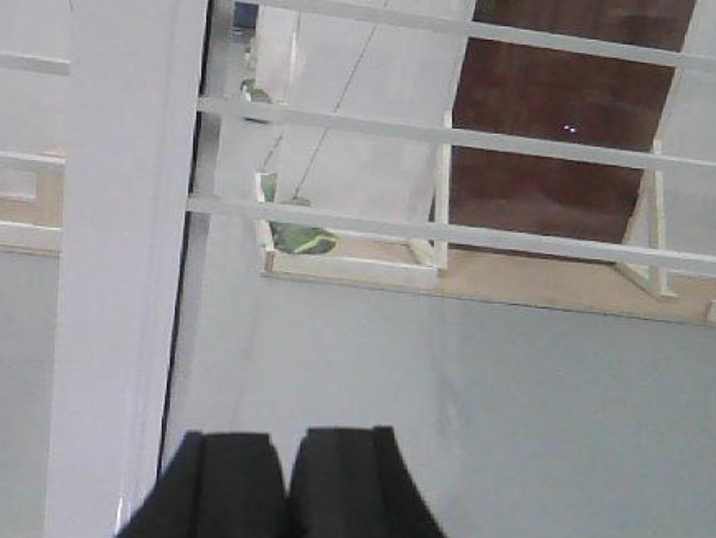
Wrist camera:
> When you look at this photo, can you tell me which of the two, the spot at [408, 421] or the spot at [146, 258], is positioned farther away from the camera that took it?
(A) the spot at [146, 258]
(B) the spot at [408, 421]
(B) the spot at [408, 421]
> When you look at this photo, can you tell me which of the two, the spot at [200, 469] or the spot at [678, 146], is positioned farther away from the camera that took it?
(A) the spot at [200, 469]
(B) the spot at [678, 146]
(B) the spot at [678, 146]
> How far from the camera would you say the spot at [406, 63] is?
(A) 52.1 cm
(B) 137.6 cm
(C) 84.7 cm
(A) 52.1 cm
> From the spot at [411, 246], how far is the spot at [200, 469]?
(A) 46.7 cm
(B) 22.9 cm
(A) 46.7 cm
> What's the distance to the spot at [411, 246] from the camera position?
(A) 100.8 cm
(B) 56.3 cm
(B) 56.3 cm
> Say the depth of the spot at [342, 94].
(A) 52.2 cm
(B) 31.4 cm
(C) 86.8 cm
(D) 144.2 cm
(A) 52.2 cm
